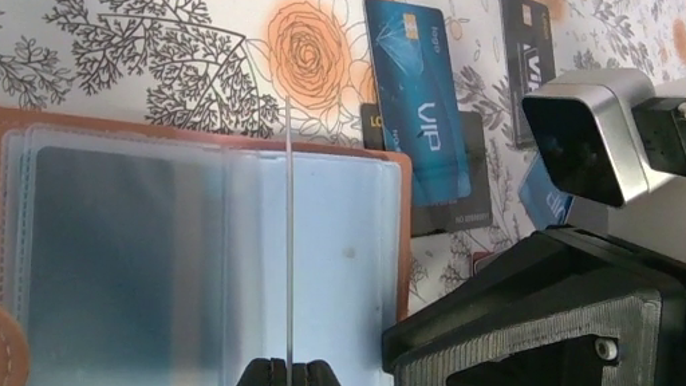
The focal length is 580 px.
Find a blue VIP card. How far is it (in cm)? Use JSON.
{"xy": [405, 26], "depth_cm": 24.5}
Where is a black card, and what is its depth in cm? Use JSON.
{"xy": [445, 217], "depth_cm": 25.0}
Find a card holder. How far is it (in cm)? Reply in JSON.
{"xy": [232, 162], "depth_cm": 17.1}
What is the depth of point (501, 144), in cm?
28.7
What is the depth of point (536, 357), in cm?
20.8
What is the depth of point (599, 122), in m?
0.18
